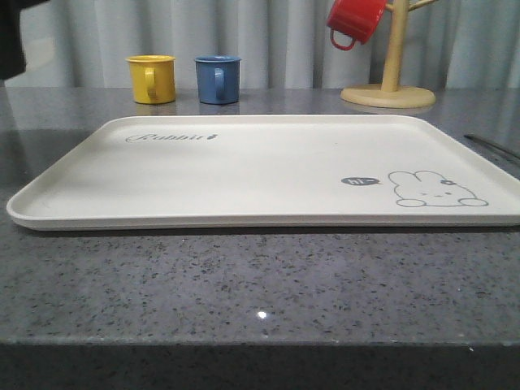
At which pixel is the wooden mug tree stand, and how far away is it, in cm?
(388, 94), 66.2 cm
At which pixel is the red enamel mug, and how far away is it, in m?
(357, 19), 0.605 m
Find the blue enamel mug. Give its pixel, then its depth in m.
(217, 75), 0.604 m
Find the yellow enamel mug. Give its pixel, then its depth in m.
(152, 76), 0.600 m
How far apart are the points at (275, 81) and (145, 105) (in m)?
0.300
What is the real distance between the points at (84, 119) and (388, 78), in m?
0.626
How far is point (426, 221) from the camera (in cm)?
26.3
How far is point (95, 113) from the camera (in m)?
0.866
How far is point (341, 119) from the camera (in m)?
0.499
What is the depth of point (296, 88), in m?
0.769
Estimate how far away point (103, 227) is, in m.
0.260
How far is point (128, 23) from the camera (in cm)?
73.5
